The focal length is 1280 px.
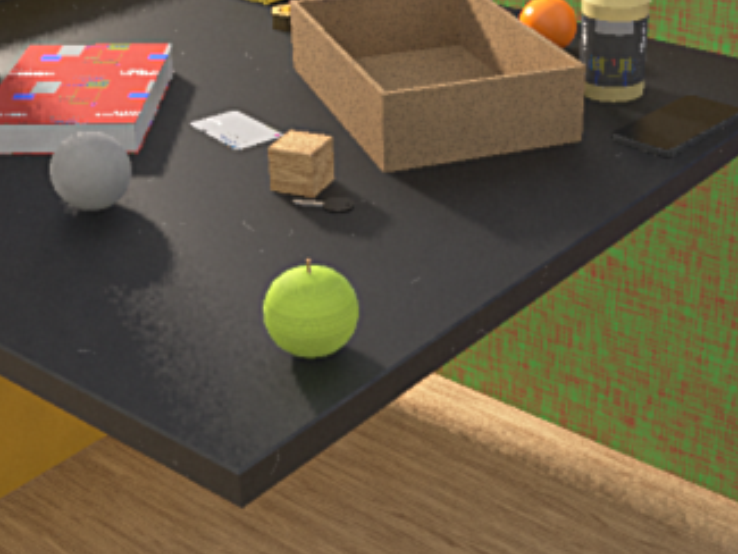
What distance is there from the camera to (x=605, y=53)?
1.284m

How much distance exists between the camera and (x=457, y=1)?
143.7cm

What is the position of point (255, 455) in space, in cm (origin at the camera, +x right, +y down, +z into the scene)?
(-7.0, 11.0, 80.1)

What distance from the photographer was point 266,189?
114.1 centimetres

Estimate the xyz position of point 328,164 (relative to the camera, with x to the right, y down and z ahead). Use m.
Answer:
(-0.035, -0.099, 1.137)

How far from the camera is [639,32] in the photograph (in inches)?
50.31

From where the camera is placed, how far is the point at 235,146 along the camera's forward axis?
1.225 meters

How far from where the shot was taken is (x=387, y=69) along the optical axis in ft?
4.583

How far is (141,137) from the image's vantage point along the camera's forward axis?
1.243 metres

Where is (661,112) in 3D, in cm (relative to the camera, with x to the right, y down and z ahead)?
(29.0, -16.3, 125.6)

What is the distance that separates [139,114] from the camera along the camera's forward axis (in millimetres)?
1235

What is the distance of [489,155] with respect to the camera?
1194mm
